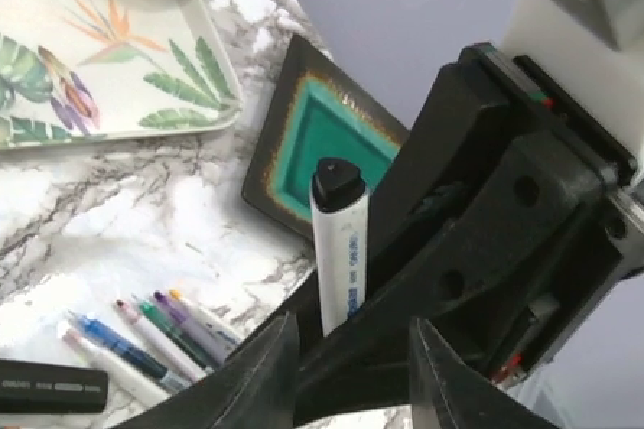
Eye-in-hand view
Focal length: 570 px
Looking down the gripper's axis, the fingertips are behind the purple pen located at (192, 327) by 12 cm.
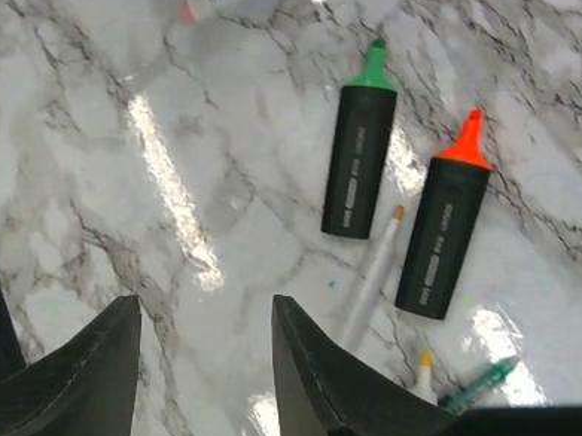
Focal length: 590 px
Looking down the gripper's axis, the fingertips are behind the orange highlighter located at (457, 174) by 11 cm.
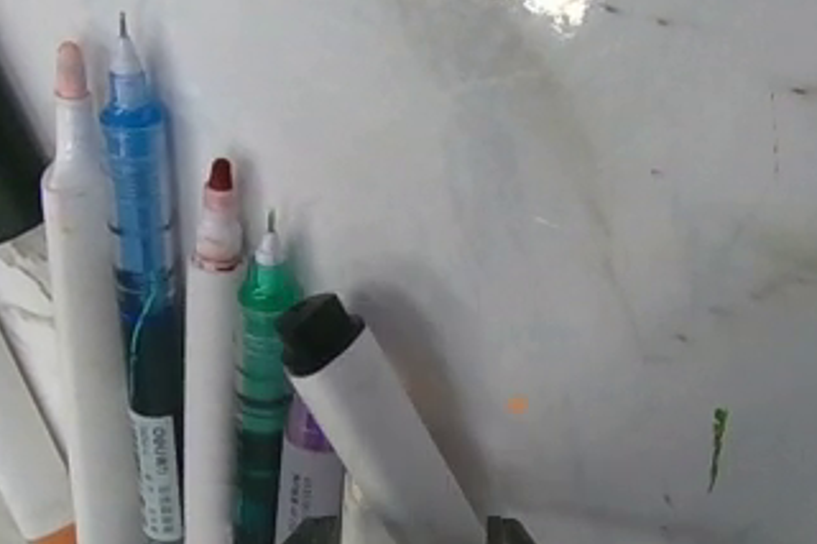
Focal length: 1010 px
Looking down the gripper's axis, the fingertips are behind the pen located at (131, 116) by 4 cm.
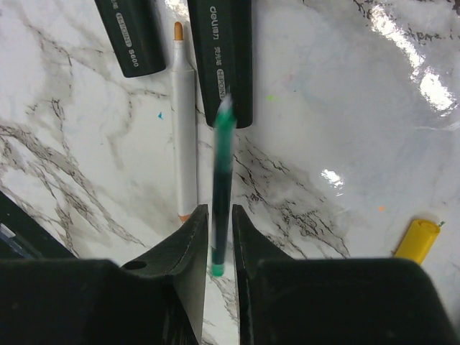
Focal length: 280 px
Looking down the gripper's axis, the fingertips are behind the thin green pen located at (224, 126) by 2 cm.
